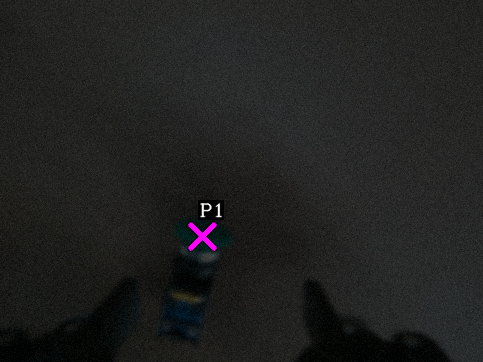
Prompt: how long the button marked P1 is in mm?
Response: about 40 mm

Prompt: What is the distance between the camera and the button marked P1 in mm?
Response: about 197 mm

